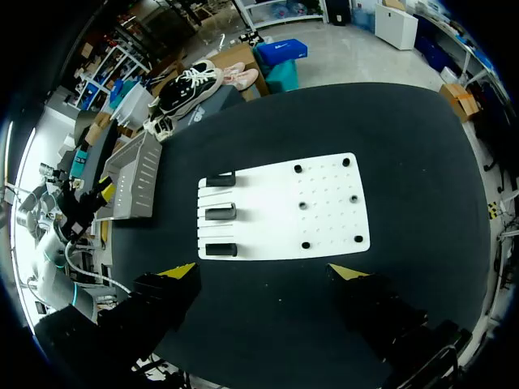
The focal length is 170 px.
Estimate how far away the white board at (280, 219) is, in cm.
28.0
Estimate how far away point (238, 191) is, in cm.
30.1
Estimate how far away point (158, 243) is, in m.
0.358
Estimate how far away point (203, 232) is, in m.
0.310
